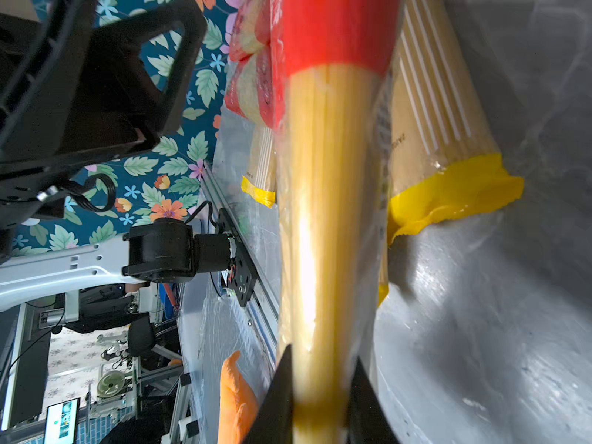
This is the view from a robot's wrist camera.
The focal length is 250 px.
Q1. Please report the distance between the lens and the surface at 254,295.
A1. ~40.0 cm

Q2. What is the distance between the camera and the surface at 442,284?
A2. ~15.6 cm

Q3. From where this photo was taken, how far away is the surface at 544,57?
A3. ~11.2 cm

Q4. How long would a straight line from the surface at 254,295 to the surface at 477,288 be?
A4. ~32.0 cm

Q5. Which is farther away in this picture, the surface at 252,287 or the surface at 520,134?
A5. The surface at 252,287

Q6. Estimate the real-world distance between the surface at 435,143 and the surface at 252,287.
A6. ~33.3 cm

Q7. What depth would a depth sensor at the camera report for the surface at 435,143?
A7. ~13.2 cm

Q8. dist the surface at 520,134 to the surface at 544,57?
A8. ~3.6 cm

